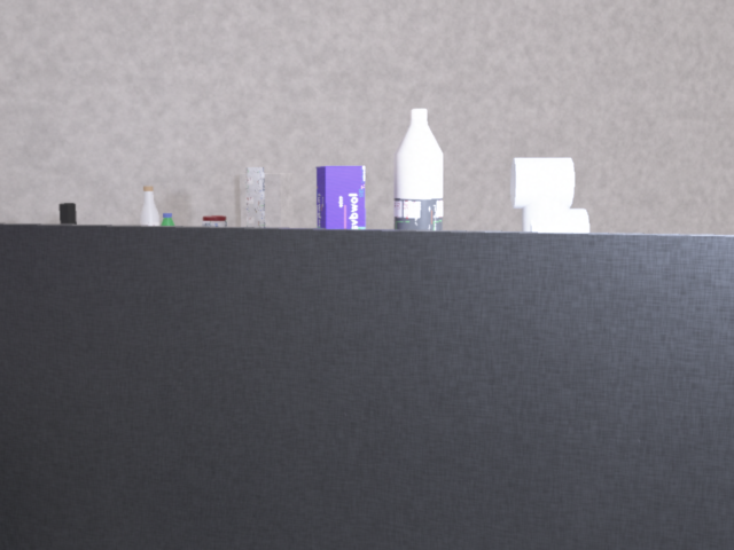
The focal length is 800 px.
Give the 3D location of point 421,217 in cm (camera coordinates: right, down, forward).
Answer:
(9.6, -10.2, 141.4)

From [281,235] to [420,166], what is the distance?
50.9 centimetres

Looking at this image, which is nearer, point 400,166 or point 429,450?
point 429,450

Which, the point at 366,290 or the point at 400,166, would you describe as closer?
the point at 366,290

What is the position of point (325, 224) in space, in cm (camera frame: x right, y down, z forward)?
(-7.3, -8.9, 140.0)

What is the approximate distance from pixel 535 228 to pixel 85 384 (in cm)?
83.8

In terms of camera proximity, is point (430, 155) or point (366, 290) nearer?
point (366, 290)

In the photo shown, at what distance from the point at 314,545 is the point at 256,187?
1749 mm

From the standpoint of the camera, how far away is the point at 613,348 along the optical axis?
856mm

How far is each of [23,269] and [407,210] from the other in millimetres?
642

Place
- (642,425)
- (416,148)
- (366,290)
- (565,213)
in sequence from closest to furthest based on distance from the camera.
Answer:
(642,425) < (366,290) < (416,148) < (565,213)

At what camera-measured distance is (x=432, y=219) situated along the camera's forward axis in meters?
1.42

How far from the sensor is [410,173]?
1.41m

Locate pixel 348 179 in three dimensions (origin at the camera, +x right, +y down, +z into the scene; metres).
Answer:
(-0.033, -0.166, 1.395)

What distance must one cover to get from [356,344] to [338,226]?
48.8cm

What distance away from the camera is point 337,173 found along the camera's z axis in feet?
4.55

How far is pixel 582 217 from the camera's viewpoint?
149.3cm

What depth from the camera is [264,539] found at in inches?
39.91

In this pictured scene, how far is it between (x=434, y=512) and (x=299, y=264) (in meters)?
0.33

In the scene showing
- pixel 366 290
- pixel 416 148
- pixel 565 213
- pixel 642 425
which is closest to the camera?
pixel 642 425

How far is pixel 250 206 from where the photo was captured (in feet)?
8.55

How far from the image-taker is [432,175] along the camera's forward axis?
1.41 metres

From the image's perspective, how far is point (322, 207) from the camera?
4.625 ft
